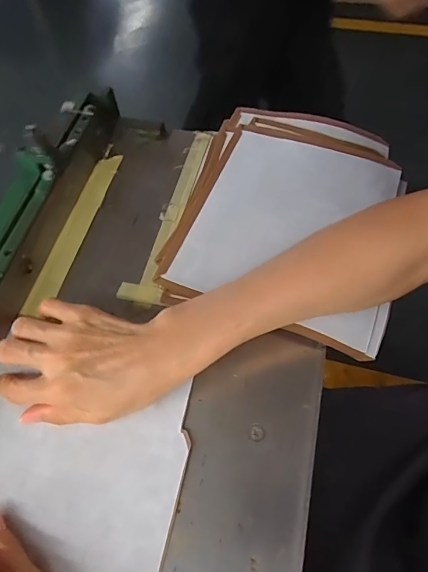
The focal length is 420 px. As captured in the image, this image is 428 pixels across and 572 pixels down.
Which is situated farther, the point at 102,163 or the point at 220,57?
the point at 220,57

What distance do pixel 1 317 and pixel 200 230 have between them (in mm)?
196

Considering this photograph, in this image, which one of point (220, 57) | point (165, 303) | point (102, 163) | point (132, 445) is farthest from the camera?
point (220, 57)

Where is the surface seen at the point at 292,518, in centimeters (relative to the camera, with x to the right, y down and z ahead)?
(5.3, 15.8, 28.9)

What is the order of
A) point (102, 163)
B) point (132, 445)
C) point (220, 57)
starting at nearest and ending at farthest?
1. point (132, 445)
2. point (102, 163)
3. point (220, 57)

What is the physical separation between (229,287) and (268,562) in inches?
7.35

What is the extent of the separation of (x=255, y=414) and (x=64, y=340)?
0.505ft

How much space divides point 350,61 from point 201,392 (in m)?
1.171

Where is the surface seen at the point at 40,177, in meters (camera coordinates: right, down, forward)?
(-0.169, -0.105, 0.412)

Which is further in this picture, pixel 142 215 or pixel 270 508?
pixel 142 215

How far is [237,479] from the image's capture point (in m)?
0.302

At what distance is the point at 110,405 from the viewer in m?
0.303

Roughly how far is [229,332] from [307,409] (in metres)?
0.088

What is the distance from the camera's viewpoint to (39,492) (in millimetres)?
302

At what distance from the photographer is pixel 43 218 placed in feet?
1.347

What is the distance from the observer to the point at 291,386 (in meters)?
0.335

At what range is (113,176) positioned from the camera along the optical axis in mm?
467

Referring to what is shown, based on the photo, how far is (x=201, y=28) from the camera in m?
0.971

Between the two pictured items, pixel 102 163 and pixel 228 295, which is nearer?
pixel 228 295

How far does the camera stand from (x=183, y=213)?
16.78 inches

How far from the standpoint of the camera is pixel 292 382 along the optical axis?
33.6cm

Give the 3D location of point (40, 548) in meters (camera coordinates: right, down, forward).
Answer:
(-0.117, 0.177, 0.286)
